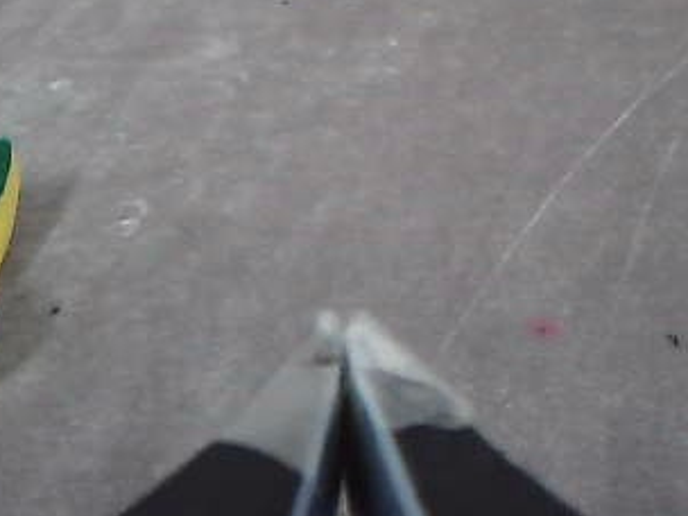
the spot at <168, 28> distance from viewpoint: 51 centimetres
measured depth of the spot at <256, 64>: 47 centimetres
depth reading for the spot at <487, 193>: 37 centimetres
